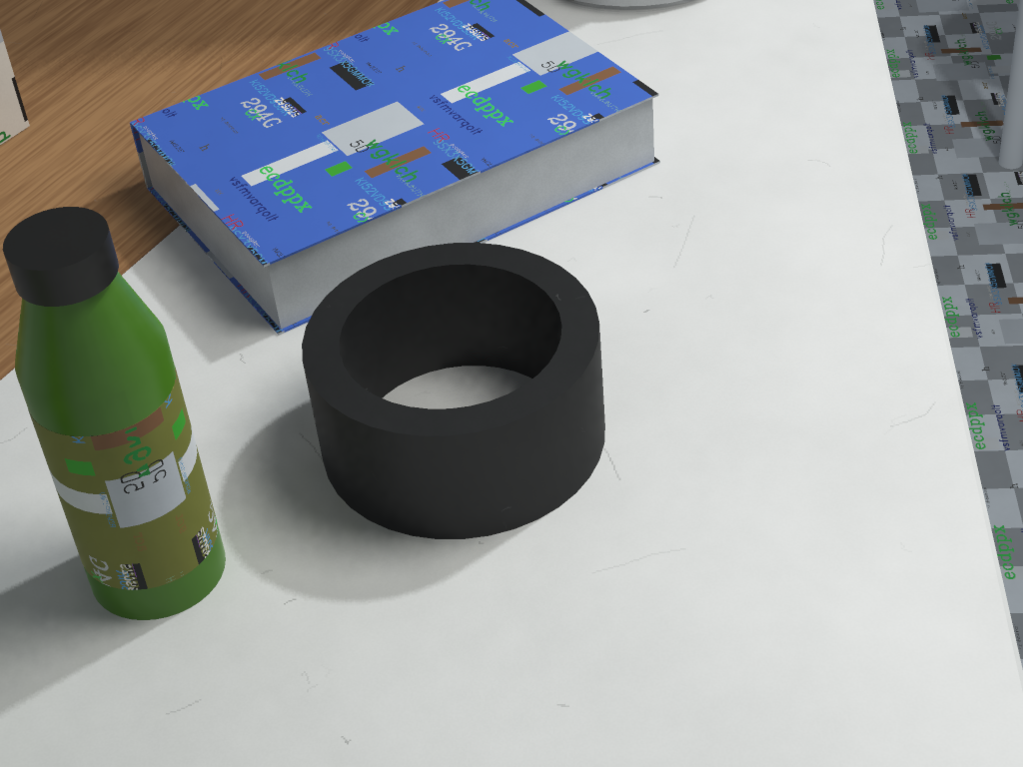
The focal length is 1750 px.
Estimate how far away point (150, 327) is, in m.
0.519
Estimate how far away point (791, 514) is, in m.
0.586
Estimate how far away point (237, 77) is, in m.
0.822
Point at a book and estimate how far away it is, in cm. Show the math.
Pixel: (393, 147)
Edges: (189, 235), (597, 51)
Size in pixels = sqrt((597 - 189)^2 + (235 - 51)^2) = 448 px
True size: about 18.9 cm
Depth = focal length * true size / size in pixels = 1750 * 18.9 / 448 = 73.8 cm
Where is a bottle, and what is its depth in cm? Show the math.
Pixel: (111, 419)
Edges: (38, 436), (181, 388)
Size in pixels = sqrt((181 - 38)^2 + (436 - 388)^2) = 151 px
True size: about 4.4 cm
Depth = focal length * true size / size in pixels = 1750 * 4.4 / 151 = 51.0 cm
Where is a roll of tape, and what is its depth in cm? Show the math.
Pixel: (465, 447)
Edges: (313, 410), (602, 371)
Size in pixels = sqrt((602 - 313)^2 + (410 - 371)^2) = 292 px
True size: about 9.8 cm
Depth = focal length * true size / size in pixels = 1750 * 9.8 / 292 = 58.7 cm
